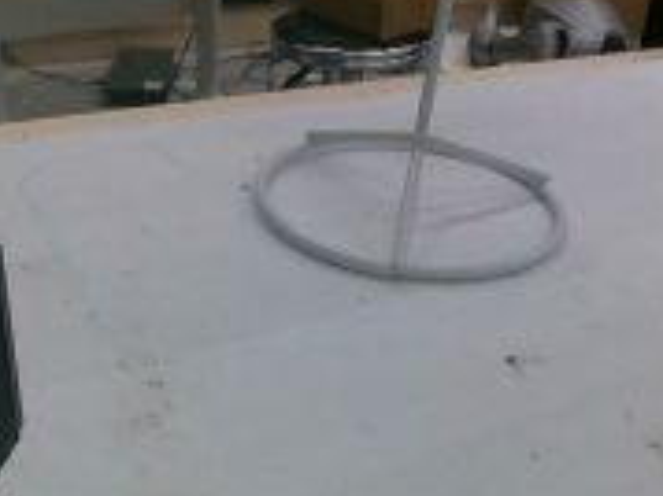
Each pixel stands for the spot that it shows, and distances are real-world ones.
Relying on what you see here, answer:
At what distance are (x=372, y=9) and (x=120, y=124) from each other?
106.4cm

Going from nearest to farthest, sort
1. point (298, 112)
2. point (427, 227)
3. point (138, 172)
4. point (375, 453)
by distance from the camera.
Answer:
1. point (375, 453)
2. point (427, 227)
3. point (138, 172)
4. point (298, 112)

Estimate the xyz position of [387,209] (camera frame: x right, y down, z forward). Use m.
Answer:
(0.024, -0.018, 0.363)

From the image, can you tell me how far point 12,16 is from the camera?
5.809ft

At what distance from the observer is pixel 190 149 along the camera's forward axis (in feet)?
1.334

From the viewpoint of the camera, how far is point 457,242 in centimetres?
33.9

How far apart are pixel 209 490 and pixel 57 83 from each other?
8.061 ft

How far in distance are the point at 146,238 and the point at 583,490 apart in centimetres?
19.0

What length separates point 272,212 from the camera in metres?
0.345

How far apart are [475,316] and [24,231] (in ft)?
0.597

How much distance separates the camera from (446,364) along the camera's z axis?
0.871 feet

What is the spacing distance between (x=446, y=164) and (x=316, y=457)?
8.75 inches

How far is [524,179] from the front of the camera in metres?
0.394

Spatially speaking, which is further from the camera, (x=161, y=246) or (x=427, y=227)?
(x=427, y=227)

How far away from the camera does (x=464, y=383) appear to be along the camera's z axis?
0.844 ft

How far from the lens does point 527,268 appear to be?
1.065ft

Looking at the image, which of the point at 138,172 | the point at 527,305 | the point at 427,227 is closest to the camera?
the point at 527,305

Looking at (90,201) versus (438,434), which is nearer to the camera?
(438,434)

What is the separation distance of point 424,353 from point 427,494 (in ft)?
0.206

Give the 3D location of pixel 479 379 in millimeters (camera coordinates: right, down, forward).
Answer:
(47, 42, 259)

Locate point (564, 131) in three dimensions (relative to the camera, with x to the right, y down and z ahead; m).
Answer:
(0.134, -0.067, 0.467)

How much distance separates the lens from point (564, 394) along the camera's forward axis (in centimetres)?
25.6

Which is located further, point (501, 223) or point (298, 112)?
point (298, 112)
